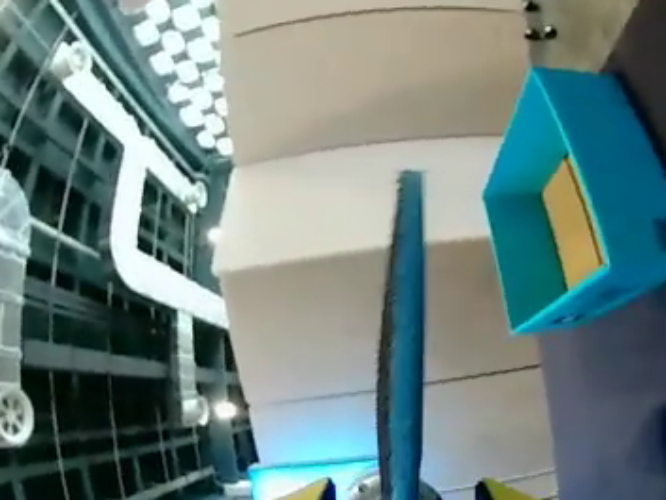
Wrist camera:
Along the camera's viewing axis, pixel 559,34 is 68.7 in out.
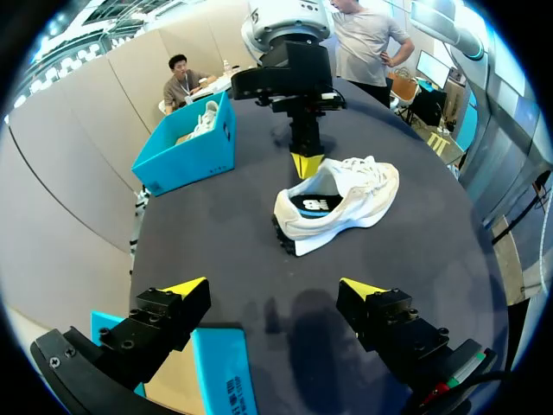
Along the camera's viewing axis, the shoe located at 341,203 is 10.2 in out.
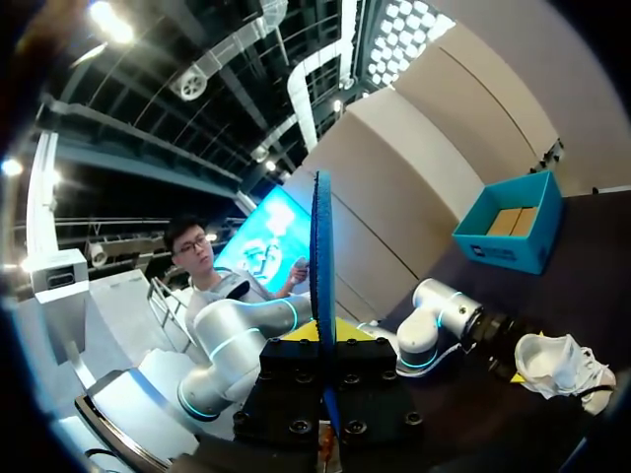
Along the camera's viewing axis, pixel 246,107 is 203.2 in out.
